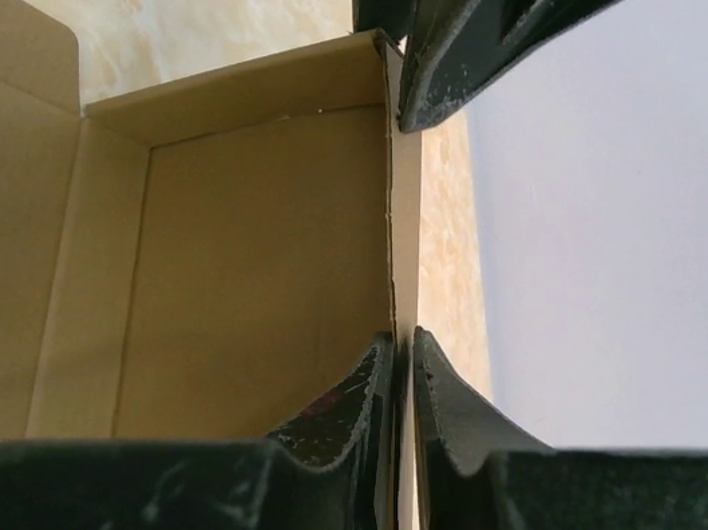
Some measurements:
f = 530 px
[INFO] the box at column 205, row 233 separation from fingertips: 95 millimetres
